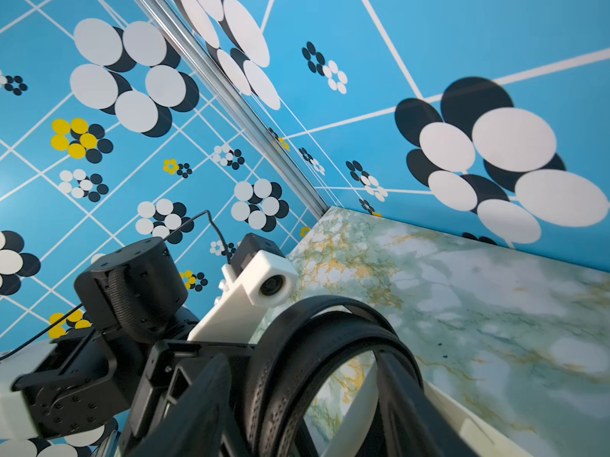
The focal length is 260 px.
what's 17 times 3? 51
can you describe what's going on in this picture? a black and white robot arm with a small camera on it is next to a curled black band, above a green and white marbled surface. behind it are bright blue walls with white lines and flower shapes made of white, black and yellow dots. the whole view is tilted, and the gripper fingers up close are blurry.
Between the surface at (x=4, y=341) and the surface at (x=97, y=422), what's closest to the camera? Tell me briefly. The surface at (x=97, y=422) is closer.
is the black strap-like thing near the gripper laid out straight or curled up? curled up
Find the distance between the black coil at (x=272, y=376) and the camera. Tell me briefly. 12.5 cm, roughly.
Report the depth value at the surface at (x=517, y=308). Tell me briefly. Depth: 23.9 cm.
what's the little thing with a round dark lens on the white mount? a small camera
